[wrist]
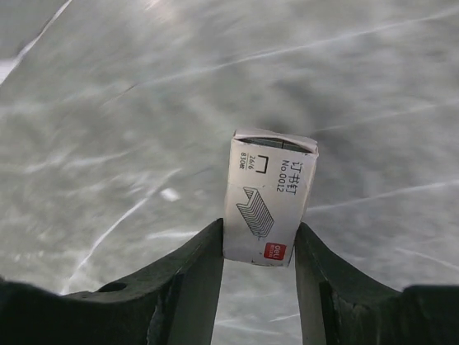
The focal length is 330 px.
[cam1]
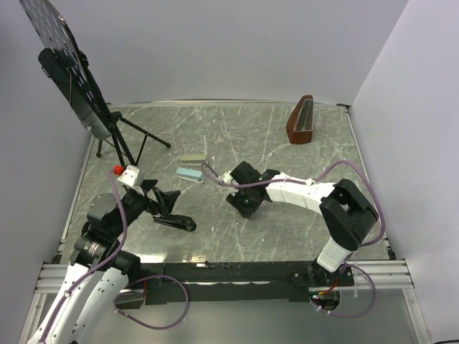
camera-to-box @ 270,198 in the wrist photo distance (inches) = 5
